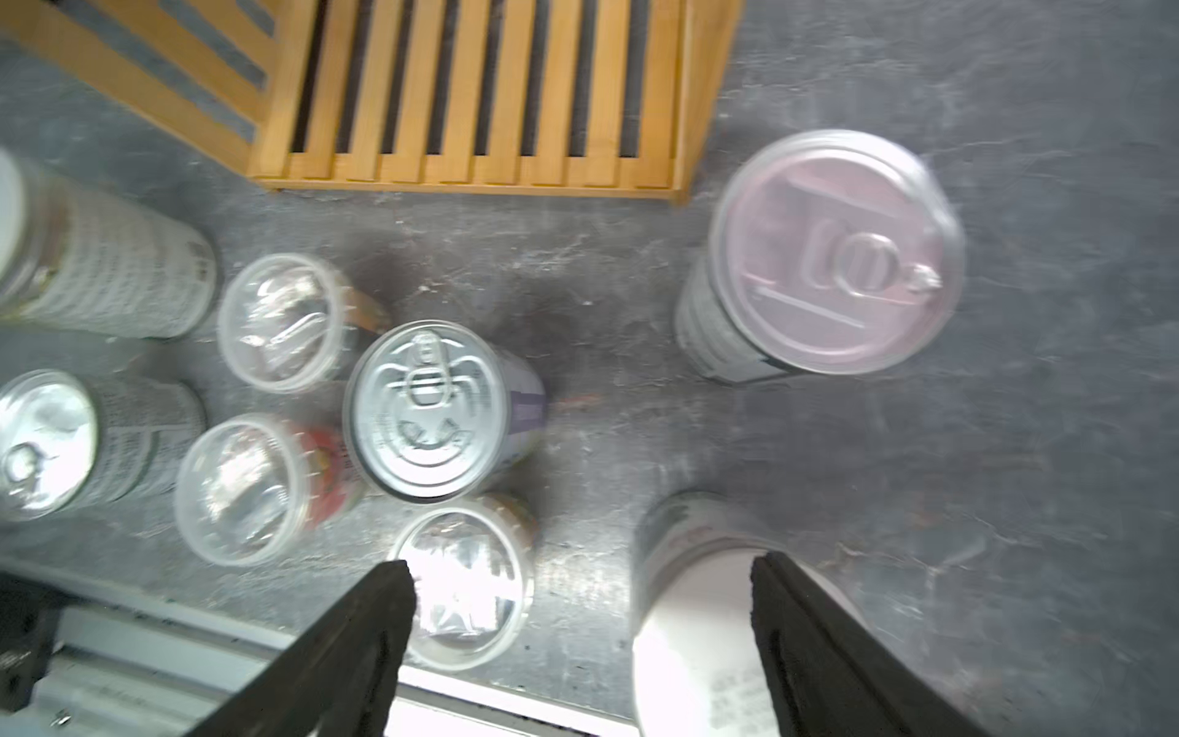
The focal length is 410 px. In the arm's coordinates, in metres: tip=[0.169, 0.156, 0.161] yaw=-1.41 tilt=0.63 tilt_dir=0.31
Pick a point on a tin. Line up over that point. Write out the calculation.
Tin: at (444, 400)
Spot straight below the gripper: (612, 491)
Gap right in the picture ≈ -0.070 m
Gap up in the picture ≈ 0.046 m
Picture right, in the arm's axes = (cos(yaw), sin(yaw)) = (cos(-1.41), sin(-1.41)) = (0.160, -0.987)
Picture up, in the arm's axes = (-sin(yaw), cos(yaw)) = (0.987, 0.160)
Move = gap right × picture right + gap up × picture up = -0.070 × (0.160, -0.987) + 0.046 × (0.987, 0.160) = (0.034, 0.076) m
Target = tip + move = (0.169, 0.156) + (0.034, 0.076) = (0.203, 0.232) m
Length of the move = √(0.034² + 0.076²) = 0.083 m
Already lined up (within 0.02 m)? 0.083 ≥ 0.02, so no
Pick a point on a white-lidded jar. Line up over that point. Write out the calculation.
White-lidded jar: at (104, 267)
Spot straight below the gripper: (612, 491)
Gap right in the picture ≈ -0.277 m
Gap up in the picture ≈ 0.116 m
Picture right, in the arm's axes = (cos(yaw), sin(yaw)) = (cos(-1.41), sin(-1.41)) = (0.160, -0.987)
Picture up, in the arm's axes = (-sin(yaw), cos(yaw)) = (0.987, 0.160)
Move = gap right × picture right + gap up × picture up = -0.277 × (0.160, -0.987) + 0.116 × (0.987, 0.160) = (0.070, 0.292) m
Target = tip + move = (0.169, 0.156) + (0.070, 0.292) = (0.239, 0.448) m
Length of the move = √(0.070² + 0.292²) = 0.300 m
Already lined up (within 0.02 m)? 0.300 ≥ 0.02, so no
